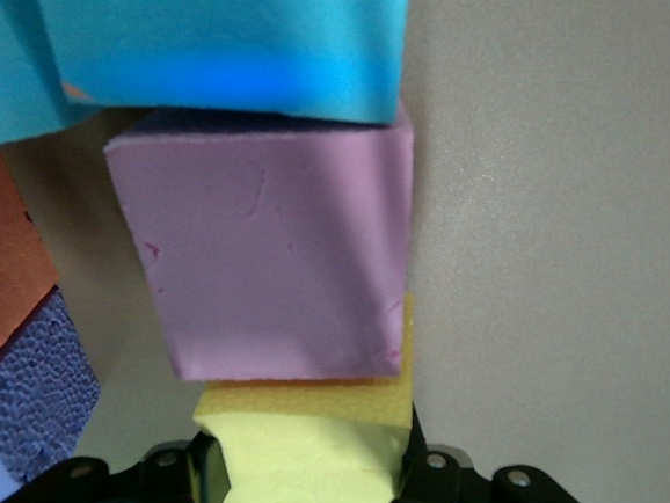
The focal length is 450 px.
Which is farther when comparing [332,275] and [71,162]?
[71,162]

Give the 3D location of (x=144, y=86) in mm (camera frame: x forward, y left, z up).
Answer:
(81, 34, 29)

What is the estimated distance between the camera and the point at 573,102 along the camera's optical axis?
13.4cm

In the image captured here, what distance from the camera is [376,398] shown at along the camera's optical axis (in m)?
0.122

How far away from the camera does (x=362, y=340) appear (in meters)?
0.110

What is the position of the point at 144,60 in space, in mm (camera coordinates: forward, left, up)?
(79, 33, 33)

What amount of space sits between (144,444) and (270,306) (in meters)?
0.165

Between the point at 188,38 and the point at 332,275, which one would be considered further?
the point at 332,275

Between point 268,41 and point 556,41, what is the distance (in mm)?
92

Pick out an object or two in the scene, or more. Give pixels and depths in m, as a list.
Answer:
- pink block [274,249]: 0.098 m
- orange block [1,260]: 0.144 m

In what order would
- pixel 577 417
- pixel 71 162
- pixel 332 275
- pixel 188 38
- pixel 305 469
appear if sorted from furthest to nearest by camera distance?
pixel 577 417 > pixel 71 162 > pixel 305 469 > pixel 332 275 > pixel 188 38

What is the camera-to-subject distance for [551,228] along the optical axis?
155 mm

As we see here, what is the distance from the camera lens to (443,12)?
12.4 cm

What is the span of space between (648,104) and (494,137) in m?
0.046

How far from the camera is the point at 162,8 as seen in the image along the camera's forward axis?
0.247 feet

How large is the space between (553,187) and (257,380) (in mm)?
113

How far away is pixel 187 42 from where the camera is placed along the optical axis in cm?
7.8

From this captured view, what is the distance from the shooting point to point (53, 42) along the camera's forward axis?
0.079 meters
